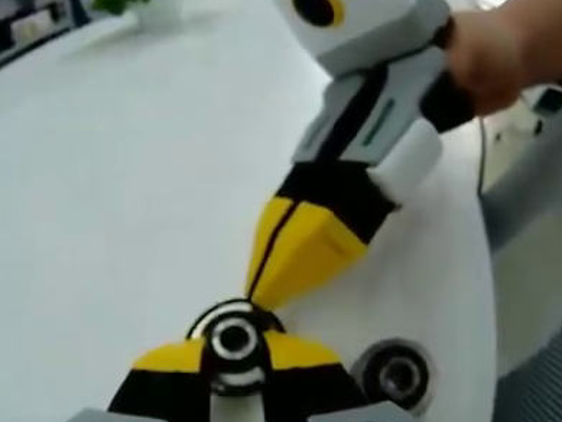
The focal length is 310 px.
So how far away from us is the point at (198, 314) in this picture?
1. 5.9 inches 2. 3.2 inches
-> 1.
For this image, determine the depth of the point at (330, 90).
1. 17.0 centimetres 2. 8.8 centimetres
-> 1.
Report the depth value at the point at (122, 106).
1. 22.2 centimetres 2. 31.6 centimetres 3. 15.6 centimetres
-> 2.
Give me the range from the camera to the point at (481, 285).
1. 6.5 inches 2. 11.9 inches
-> 1.
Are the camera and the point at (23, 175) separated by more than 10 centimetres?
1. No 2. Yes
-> 2.
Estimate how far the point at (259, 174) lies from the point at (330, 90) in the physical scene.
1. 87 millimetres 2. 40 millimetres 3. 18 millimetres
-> 1.
